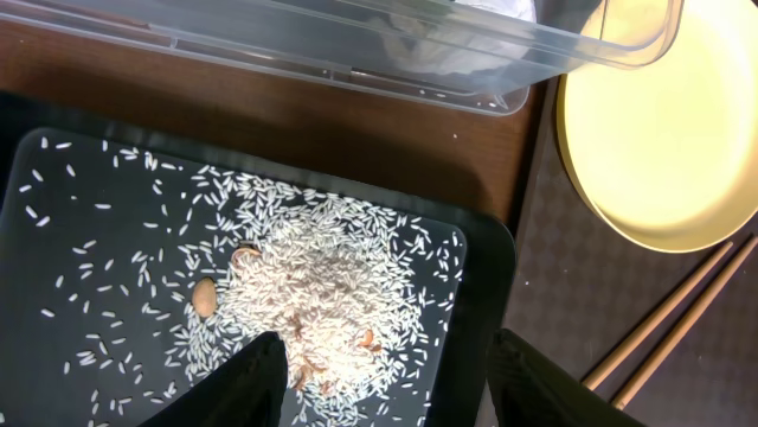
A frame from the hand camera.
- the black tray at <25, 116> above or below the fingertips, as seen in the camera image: above
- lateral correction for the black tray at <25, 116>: left
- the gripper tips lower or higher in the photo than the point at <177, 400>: higher
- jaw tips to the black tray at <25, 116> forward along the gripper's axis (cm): 10.8
